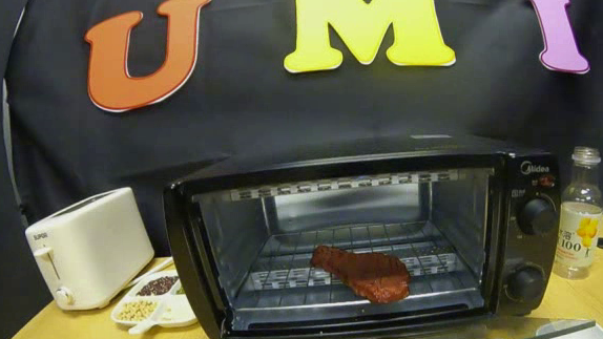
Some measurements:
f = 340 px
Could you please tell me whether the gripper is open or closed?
I'm afraid the gripper's fingers can't be clearly seen in this photo, so I can't tell.
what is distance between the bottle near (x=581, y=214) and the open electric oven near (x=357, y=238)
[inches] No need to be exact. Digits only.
12
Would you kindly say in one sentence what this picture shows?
The picture shows a tabletop kitchen setup with an open black toaster oven holding a reddish-brown food item, alongside a white toaster, a divided dish and a clear bottle.
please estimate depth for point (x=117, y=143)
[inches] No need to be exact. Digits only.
25
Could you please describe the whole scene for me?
A black toaster oven stands open on a light wooden table, with a reddish-brown piece of food that looks like a drumstick on its rack. To the left are a white toaster and a white divided dish holding small foods, and to the right is a clear bottle with a label. Behind them hangs a black cloth decorated with large colorful letters.
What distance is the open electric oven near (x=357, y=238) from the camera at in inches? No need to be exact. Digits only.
17
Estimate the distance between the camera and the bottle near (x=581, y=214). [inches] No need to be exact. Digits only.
11
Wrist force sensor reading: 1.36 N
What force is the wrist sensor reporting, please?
It is reporting 1.36 N.
